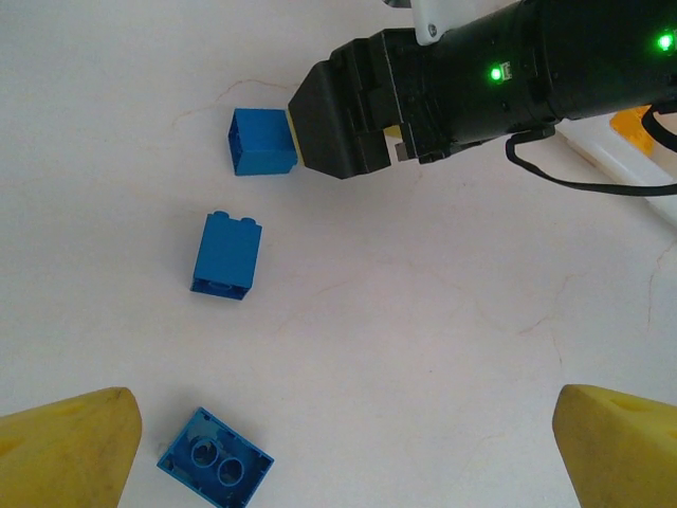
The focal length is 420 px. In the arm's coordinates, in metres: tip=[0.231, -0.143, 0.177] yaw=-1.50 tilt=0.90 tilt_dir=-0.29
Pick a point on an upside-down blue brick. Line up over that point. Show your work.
Upside-down blue brick: pixel (216, 463)
Spot straight below the gripper: (231, 414)
Gap right in the image ~ -0.008 m
Gap up in the image ~ -0.024 m
Image right, in the arm's axes = (cos(yaw), sin(yaw)) = (cos(-1.50), sin(-1.50)) = (0.071, -0.997)
Image up, in the arm's axes = (-sin(yaw), cos(yaw)) = (0.997, 0.071)
Move = gap right * image right + gap up * image up = -0.008 * (0.071, -0.997) + (-0.024) * (0.997, 0.071) = (-0.024, 0.006) m
Goal = tip + move = (0.231, -0.143) + (-0.024, 0.006) = (0.207, -0.137) m
Length of the move = sqrt((-0.024)**2 + 0.006**2) = 0.025 m
Lined up before the move (within 0.02 m)? 0.025 >= 0.02, so no
